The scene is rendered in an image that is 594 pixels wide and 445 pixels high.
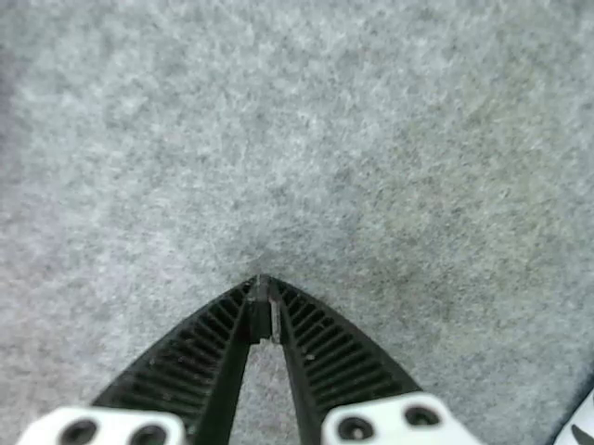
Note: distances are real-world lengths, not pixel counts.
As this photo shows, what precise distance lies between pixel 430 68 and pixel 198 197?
0.090 m

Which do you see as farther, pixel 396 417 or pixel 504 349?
pixel 504 349

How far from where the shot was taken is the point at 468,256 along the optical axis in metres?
0.156

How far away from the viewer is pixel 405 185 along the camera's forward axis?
0.488 ft

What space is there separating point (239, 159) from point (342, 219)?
1.64 inches

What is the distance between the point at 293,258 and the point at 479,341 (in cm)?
8.1

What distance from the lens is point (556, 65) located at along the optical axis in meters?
0.144

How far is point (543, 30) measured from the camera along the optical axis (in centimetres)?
14.1

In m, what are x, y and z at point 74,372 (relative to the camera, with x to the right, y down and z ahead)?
(-0.081, 0.054, 0.154)

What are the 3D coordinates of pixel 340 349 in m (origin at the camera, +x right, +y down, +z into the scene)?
(0.010, 0.028, 0.095)

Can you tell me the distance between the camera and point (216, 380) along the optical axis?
0.290ft

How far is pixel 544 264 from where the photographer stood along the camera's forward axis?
0.159 metres

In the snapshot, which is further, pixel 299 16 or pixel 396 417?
pixel 299 16

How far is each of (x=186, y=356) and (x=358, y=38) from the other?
4.31 inches

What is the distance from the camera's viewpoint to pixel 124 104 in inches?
5.34

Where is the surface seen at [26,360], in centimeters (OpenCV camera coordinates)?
(-9.7, 4.9, 15.1)

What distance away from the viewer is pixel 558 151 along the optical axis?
150 millimetres

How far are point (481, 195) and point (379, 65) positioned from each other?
0.193 ft

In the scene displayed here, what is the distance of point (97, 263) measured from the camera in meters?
0.146

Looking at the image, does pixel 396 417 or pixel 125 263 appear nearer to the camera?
pixel 396 417

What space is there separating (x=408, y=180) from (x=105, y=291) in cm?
11.4
